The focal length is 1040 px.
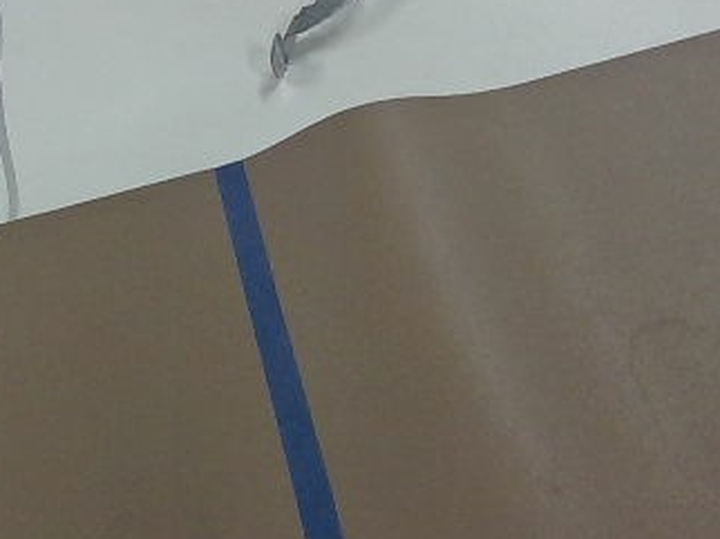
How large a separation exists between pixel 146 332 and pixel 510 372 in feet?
0.362

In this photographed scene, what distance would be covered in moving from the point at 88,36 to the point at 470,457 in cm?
33.6

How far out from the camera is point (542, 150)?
344 millimetres

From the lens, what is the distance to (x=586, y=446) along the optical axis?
0.967ft

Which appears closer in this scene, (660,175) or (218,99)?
(660,175)

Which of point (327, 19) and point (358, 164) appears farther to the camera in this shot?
point (327, 19)

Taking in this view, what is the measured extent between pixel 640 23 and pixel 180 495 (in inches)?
13.04

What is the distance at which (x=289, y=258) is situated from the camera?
13.02 inches

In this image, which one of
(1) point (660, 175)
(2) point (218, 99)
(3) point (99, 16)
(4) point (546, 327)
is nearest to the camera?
(4) point (546, 327)

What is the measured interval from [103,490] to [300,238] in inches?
3.84

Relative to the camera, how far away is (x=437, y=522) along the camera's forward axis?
0.287m

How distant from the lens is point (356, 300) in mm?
321

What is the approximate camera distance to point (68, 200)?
0.474 meters

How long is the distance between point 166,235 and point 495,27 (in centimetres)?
23.9

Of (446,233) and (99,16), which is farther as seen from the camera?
(99,16)

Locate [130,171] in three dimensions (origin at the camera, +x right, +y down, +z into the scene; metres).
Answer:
(-0.108, -0.046, 0.480)

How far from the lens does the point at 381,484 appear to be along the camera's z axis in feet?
0.963

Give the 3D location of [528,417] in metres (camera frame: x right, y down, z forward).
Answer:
(0.046, 0.041, 0.300)

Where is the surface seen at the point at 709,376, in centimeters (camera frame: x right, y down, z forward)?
(9.6, 2.9, 30.2)

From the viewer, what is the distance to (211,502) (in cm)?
29.4

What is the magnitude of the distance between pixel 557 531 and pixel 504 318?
0.205 feet

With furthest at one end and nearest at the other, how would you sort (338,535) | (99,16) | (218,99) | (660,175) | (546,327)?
(99,16) → (218,99) → (660,175) → (546,327) → (338,535)

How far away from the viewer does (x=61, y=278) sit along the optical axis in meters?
0.333
